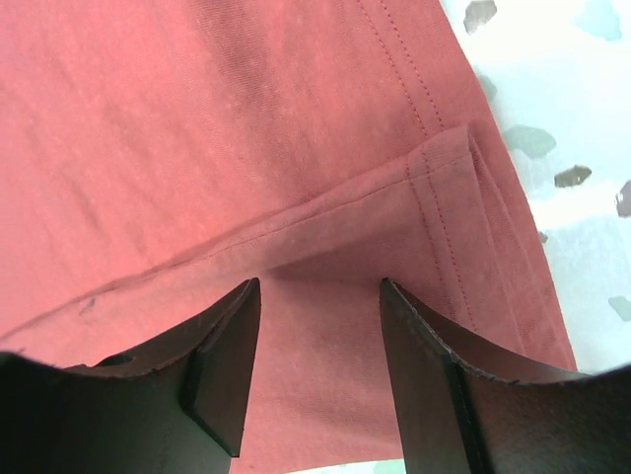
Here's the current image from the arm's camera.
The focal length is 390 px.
left/right distance from the fingertips to the red fabric at (198, 147)
In cm, please. Format: JSON Use signs: + is right.
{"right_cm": -5.0}
Suppose you drive the end effector forward by 8 cm. Would you still come up short of the red fabric at (198, 147)? Format: JSON
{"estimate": false}
